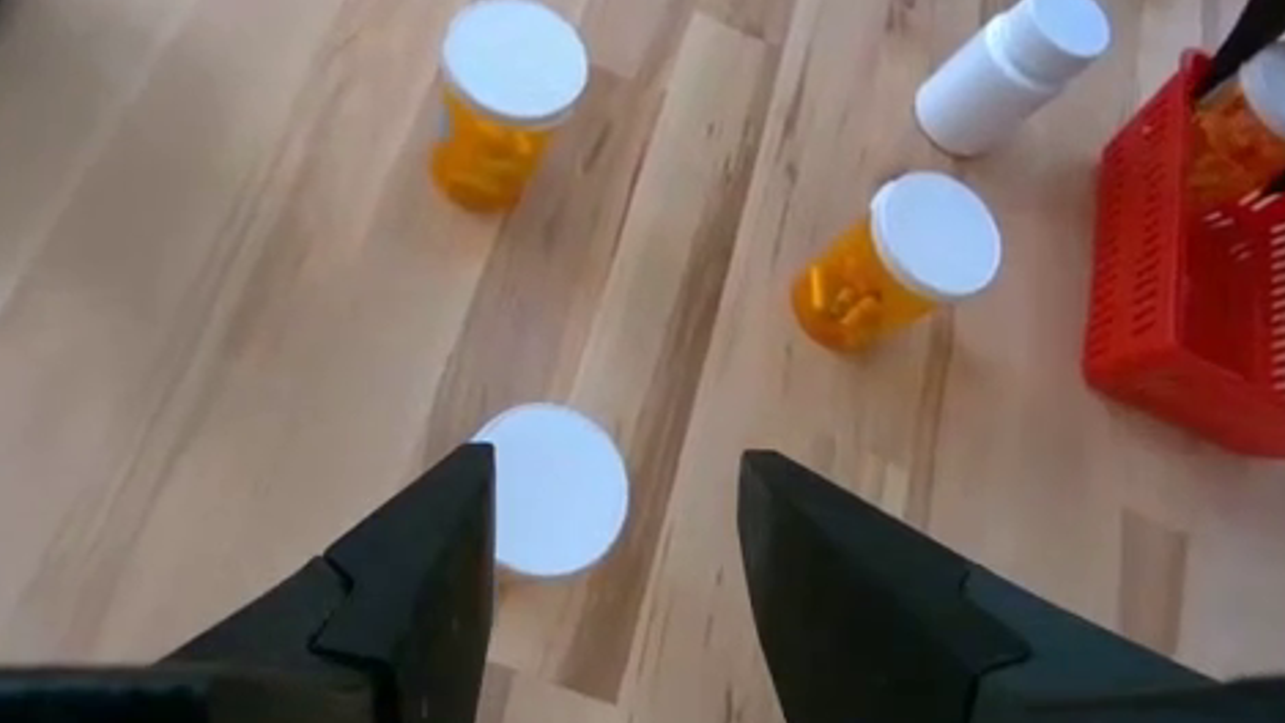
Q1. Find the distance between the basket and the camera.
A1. 0.396 m

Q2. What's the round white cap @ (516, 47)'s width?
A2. 0.045 m

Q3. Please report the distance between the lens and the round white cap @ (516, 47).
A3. 0.273 m

